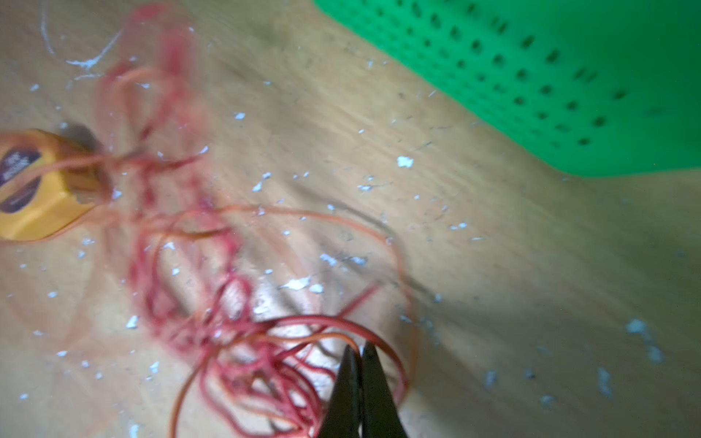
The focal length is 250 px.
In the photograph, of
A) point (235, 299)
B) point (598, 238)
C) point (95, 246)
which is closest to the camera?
point (598, 238)

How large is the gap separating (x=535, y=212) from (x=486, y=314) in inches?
1.97

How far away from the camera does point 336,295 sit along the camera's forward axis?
0.413 ft

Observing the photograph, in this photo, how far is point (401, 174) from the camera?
12.8cm

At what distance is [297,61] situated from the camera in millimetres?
147

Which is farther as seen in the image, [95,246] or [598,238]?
[95,246]

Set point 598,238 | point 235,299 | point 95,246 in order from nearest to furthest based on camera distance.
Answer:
1. point 598,238
2. point 235,299
3. point 95,246

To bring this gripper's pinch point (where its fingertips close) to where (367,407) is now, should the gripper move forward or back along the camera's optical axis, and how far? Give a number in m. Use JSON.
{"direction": "back", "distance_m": 0.027}

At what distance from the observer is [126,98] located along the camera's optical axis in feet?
0.549

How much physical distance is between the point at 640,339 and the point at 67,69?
0.372m

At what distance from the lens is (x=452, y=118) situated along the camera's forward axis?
0.415ft

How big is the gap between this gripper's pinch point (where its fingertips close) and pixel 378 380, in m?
0.020

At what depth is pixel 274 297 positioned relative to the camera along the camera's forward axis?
13.2 centimetres

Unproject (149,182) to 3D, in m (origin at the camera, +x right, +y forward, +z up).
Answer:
(-0.133, 0.155, 0.020)

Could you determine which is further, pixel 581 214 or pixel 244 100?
pixel 244 100

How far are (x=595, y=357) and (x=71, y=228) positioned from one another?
0.300 meters

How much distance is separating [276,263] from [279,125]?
0.075m

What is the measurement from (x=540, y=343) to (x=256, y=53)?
211mm

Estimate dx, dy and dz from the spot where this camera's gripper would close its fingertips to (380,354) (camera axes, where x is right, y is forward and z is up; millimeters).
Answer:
(12, 24, -12)

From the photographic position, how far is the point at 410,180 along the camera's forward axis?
0.126 meters

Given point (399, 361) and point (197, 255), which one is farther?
point (197, 255)

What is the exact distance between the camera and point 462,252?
11.8 centimetres

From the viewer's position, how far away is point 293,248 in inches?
5.23

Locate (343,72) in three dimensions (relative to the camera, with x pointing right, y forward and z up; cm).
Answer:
(-0.8, 14.1, 7.7)

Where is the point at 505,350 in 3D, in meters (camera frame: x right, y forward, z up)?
(0.066, 0.110, -0.057)

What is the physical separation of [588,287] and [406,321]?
0.080m

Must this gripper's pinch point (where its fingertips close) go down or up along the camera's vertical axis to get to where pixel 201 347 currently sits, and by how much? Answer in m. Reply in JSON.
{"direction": "down", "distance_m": 0.018}
